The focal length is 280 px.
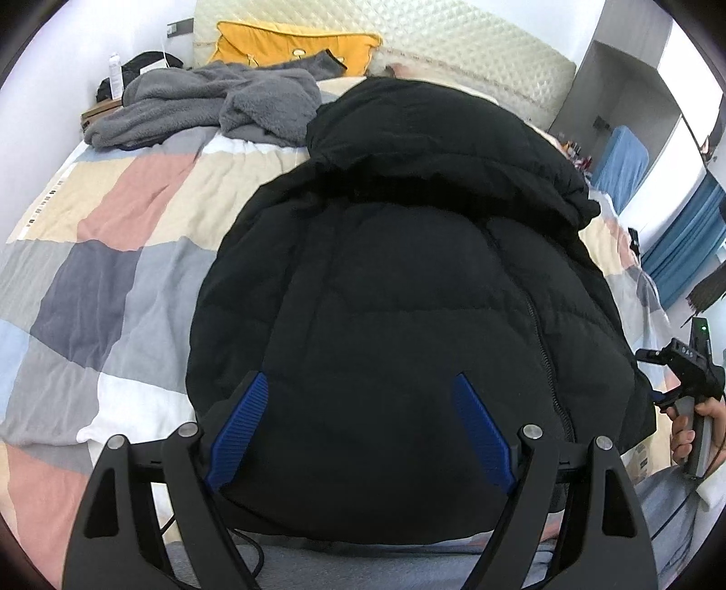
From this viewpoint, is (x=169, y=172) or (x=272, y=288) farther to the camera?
(x=169, y=172)

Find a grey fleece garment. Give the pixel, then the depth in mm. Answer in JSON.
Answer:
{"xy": [213, 105], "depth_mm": 418}

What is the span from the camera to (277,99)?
400 millimetres

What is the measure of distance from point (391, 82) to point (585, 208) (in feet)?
1.17

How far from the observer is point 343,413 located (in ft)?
0.50

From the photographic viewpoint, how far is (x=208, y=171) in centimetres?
35.7

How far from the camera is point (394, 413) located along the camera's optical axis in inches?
6.07

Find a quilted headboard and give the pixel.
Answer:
(477, 54)

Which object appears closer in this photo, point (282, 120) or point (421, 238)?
point (421, 238)

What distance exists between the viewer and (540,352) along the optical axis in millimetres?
188

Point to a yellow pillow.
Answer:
[290, 43]

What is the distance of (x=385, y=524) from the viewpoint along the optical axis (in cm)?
11.8

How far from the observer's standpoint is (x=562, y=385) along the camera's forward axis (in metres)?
0.17

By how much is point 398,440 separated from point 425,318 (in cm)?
8.8

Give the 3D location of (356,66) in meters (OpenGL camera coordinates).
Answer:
(-0.011, 0.796, -0.713)

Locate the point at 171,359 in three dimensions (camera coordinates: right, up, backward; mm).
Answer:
(-157, -50, -192)

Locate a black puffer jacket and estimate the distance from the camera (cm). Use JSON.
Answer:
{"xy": [408, 282], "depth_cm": 21.7}

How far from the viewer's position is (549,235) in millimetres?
347

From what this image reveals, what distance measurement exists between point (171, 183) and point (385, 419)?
0.43 meters

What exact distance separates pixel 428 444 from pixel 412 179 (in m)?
0.24

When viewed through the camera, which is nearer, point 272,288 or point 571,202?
point 272,288
